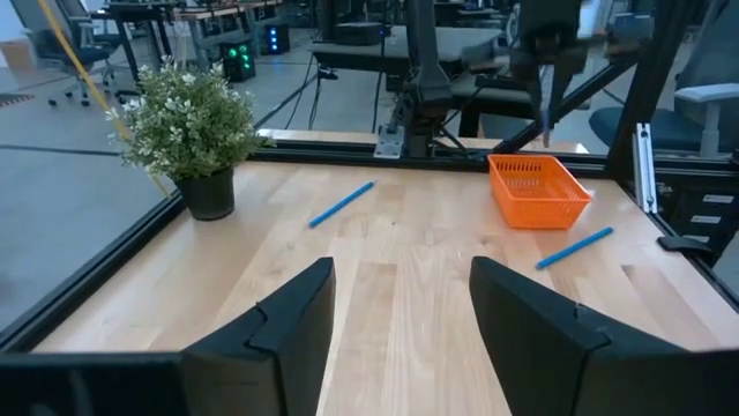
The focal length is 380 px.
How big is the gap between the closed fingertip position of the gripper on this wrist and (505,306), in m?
0.03

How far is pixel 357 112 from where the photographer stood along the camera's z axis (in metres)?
3.07

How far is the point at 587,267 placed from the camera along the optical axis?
1.535 ft

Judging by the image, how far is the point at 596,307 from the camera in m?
0.41

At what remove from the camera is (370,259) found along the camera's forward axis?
1.595 ft

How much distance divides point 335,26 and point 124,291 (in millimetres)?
928

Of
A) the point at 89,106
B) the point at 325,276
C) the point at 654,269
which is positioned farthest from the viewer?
the point at 89,106

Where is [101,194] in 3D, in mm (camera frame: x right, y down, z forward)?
(-1743, -108, 2376)

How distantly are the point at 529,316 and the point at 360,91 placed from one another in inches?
146.42

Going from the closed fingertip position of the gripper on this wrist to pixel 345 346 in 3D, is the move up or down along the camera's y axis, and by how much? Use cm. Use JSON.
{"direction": "down", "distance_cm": 11.4}

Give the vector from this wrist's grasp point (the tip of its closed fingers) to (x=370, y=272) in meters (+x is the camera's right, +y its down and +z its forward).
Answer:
(-0.013, 0.056, 0.354)

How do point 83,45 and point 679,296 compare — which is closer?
point 679,296

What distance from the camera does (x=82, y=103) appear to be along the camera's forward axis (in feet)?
13.15

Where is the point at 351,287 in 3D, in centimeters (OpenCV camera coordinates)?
(-2.5, 8.9, 44.2)

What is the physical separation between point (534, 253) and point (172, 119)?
485mm

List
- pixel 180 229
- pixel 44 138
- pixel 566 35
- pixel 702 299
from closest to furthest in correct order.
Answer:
pixel 566 35
pixel 702 299
pixel 180 229
pixel 44 138

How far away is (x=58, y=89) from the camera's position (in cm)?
391.2

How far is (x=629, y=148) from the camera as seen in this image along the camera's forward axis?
636 mm

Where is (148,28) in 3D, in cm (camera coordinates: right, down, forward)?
(-215.0, -175.6, 354.8)

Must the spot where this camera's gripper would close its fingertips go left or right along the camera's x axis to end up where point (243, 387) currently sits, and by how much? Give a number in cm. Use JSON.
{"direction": "left", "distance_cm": 2.7}

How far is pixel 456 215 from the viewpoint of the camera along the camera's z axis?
57.6 cm

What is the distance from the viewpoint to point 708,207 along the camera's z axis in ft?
2.17

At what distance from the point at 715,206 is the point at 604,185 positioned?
0.20m

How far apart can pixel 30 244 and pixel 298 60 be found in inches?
155.22

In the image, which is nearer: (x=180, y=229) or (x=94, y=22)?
(x=180, y=229)

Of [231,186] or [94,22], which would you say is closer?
[231,186]

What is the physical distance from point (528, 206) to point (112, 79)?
473.8 centimetres
